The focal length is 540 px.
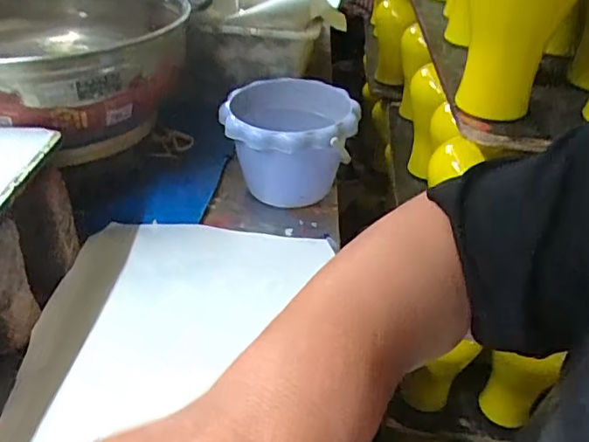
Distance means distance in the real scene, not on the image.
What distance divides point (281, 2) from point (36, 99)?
52.1 cm

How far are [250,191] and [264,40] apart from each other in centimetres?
25.4

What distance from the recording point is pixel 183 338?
0.532m

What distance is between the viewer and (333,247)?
60.6 centimetres

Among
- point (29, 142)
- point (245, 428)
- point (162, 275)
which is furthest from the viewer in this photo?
point (162, 275)

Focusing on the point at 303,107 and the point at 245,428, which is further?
the point at 303,107

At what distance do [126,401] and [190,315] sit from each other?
0.098 m

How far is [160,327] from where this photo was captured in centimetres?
53.4

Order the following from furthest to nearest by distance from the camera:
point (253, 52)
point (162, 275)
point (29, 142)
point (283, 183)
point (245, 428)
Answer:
point (253, 52), point (283, 183), point (162, 275), point (29, 142), point (245, 428)

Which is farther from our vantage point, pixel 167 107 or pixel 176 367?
pixel 167 107

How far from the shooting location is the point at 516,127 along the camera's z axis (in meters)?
0.503

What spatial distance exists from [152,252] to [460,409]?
1.627ft

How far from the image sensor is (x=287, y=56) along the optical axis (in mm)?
842

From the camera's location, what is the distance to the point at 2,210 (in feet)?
1.362

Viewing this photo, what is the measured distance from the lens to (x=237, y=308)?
0.544m

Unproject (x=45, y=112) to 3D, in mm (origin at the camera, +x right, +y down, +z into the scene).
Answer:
(-233, -102, 507)

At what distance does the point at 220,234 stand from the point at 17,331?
0.223 meters

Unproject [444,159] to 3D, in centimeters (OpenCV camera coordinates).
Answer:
(16.9, -6.9, 61.0)

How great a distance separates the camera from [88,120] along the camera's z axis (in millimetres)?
533

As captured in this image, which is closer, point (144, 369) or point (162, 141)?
point (144, 369)

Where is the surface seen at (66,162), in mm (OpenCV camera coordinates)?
(-238, -62, 565)

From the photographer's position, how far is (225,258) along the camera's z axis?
575 mm

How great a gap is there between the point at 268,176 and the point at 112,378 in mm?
277
